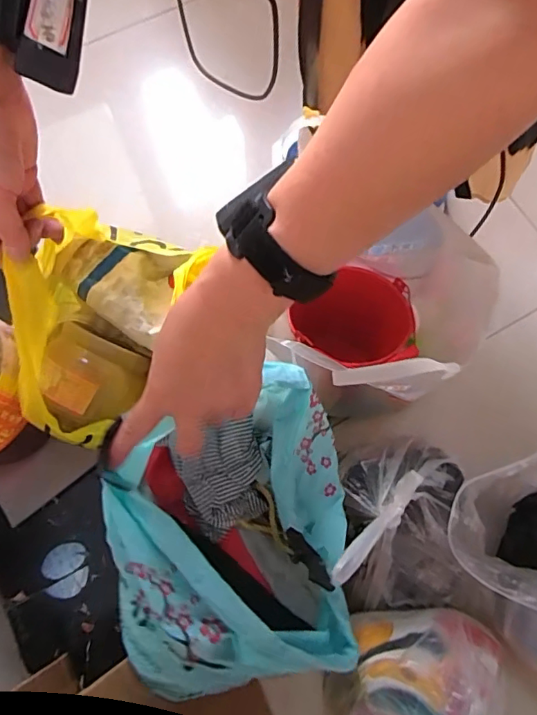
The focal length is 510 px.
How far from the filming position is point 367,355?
605 millimetres

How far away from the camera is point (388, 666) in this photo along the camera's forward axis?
0.502m

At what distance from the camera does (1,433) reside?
0.567 metres

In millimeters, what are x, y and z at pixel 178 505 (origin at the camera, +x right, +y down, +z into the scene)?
(-79, 130, 447)

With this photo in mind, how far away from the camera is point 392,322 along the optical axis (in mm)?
590

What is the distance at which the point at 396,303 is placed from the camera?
0.592m

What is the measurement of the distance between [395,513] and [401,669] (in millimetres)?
160

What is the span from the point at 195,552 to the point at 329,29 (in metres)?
0.558

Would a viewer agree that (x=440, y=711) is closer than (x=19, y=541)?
Yes

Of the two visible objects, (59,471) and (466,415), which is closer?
(59,471)

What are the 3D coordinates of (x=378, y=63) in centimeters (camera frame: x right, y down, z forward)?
(4.9, -13.1, 22.6)

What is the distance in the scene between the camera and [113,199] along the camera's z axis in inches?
101.63

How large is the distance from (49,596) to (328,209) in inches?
24.13

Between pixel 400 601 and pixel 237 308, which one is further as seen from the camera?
pixel 400 601

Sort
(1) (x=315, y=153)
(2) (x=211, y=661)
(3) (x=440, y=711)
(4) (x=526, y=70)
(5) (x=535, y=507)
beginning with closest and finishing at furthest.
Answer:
(4) (x=526, y=70) < (1) (x=315, y=153) < (2) (x=211, y=661) < (3) (x=440, y=711) < (5) (x=535, y=507)

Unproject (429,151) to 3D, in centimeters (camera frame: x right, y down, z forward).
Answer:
(7.1, -9.2, 22.6)

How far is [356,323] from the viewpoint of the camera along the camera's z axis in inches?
24.43

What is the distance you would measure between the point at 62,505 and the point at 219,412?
39.6 cm

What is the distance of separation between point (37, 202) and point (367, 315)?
0.376m

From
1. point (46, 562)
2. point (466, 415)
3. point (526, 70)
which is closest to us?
point (526, 70)

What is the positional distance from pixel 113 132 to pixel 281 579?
8.285 feet

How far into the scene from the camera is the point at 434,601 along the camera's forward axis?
1.909 feet

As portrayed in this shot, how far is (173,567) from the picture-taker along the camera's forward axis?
0.398 m
